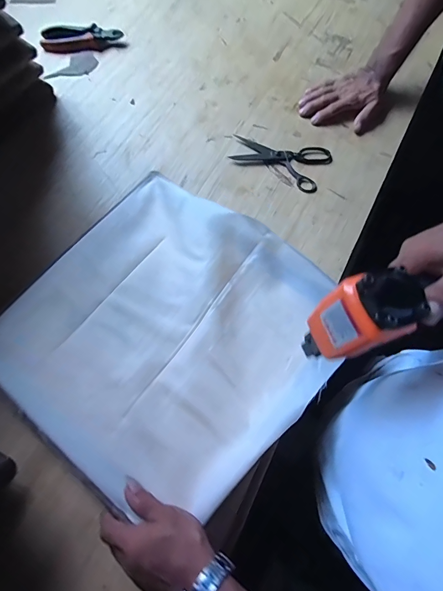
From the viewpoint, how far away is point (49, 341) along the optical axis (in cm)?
46.0

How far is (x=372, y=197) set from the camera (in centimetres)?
59.9

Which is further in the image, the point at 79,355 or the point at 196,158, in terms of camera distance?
the point at 196,158

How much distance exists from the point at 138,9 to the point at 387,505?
1.006 metres

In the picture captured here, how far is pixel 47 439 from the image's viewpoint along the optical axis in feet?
1.402

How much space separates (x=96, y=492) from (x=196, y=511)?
12.4 cm

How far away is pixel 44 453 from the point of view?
1.496 ft

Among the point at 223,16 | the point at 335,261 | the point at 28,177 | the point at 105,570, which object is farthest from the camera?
the point at 223,16

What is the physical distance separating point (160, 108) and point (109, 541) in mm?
714

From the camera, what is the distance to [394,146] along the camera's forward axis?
65.3cm

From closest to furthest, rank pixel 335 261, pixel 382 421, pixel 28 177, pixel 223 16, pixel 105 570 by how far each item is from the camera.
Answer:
pixel 382 421, pixel 105 570, pixel 335 261, pixel 28 177, pixel 223 16

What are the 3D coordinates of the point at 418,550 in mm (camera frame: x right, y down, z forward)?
(151, 196, 258)

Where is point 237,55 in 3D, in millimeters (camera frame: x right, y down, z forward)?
(35, -520, 729)

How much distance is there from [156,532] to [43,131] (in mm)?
679

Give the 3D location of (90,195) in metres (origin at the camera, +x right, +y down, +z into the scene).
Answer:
(-0.247, -0.188, 0.632)

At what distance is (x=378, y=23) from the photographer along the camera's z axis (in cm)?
73.3

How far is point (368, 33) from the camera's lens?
0.735m

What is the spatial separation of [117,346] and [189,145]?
409 millimetres

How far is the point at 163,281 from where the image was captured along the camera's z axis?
495mm

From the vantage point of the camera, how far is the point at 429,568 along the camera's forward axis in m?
0.239

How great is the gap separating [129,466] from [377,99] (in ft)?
2.491

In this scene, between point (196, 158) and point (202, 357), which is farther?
point (196, 158)
